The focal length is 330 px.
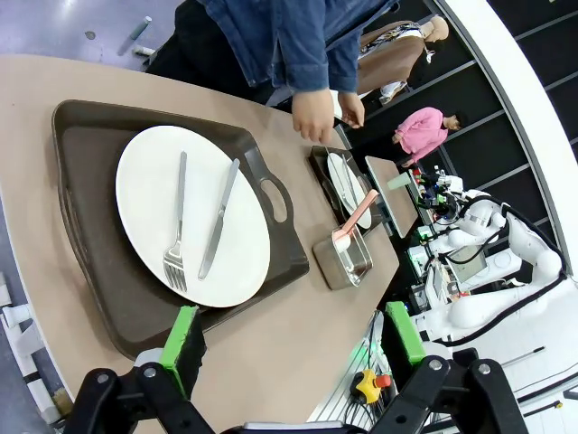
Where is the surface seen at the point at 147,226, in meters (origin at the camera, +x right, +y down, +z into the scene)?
(-0.157, 0.005, 0.347)

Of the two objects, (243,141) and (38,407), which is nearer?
(243,141)

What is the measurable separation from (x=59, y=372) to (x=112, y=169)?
0.758ft

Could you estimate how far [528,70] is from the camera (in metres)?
3.098

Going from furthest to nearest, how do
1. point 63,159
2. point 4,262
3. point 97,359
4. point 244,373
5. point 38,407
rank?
point 4,262, point 38,407, point 244,373, point 63,159, point 97,359

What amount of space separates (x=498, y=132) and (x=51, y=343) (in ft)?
15.829

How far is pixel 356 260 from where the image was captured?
79.0cm

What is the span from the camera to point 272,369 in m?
0.430

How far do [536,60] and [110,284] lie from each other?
4.856 meters

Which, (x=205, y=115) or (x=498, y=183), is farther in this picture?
(x=498, y=183)

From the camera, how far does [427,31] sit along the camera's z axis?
1711 millimetres

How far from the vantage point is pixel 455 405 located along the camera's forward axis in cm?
9.0

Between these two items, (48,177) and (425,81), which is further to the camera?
(425,81)

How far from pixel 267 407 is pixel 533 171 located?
14.903 feet

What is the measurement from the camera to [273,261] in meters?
0.531

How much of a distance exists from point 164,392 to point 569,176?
190.00 inches

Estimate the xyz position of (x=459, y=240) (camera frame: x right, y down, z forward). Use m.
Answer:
(1.065, 0.117, 1.847)

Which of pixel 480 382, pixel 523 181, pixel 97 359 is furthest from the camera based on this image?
pixel 523 181

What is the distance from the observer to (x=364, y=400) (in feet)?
2.714

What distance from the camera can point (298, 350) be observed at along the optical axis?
1.630 feet

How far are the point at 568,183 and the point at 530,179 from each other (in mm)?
582

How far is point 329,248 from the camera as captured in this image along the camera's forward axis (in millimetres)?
641

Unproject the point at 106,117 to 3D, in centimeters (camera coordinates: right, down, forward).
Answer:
(-21.9, -12.5, 34.1)
